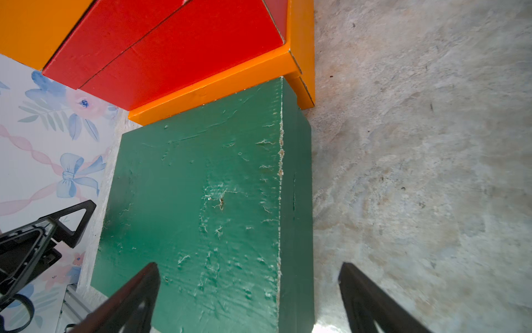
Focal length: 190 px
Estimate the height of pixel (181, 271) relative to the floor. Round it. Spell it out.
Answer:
Twelve centimetres
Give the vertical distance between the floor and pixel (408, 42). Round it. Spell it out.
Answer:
Zero centimetres
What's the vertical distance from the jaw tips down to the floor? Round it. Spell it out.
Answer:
Eighteen centimetres
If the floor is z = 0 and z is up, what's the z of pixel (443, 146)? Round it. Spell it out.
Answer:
Zero centimetres
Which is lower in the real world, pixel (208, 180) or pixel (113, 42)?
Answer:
Pixel (208, 180)
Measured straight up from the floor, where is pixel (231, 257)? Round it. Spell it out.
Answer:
Twelve centimetres
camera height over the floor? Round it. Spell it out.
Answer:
Twenty-seven centimetres
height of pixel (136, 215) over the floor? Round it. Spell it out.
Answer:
Twelve centimetres
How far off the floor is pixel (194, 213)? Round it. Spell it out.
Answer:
Twelve centimetres
